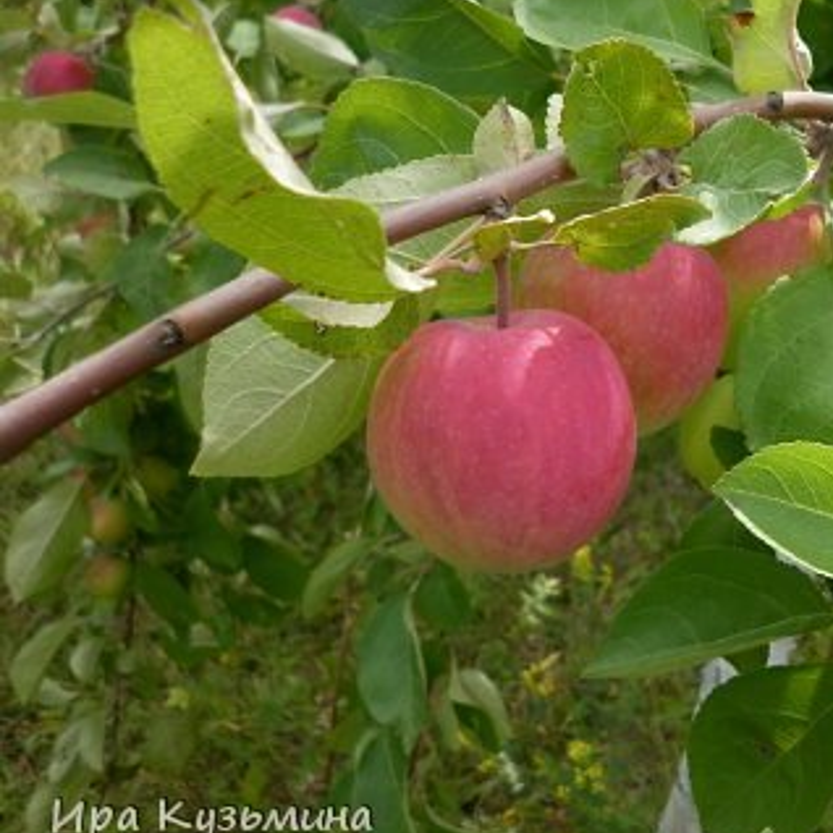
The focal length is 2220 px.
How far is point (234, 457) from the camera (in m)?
0.504
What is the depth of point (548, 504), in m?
0.507
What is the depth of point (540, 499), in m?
0.505
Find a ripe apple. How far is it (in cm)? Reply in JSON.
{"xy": [501, 438], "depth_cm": 49.8}
